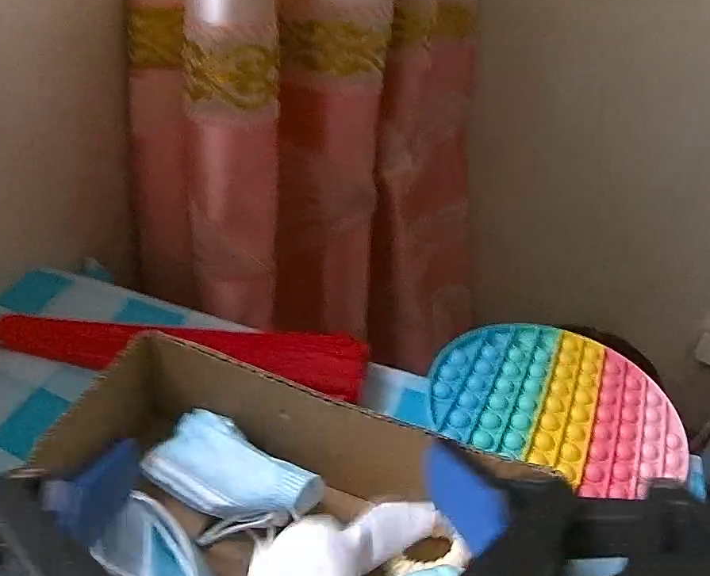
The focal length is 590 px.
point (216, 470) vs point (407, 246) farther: point (407, 246)
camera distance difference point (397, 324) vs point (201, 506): 49 centimetres
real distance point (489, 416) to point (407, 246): 38 centimetres
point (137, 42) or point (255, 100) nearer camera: point (255, 100)
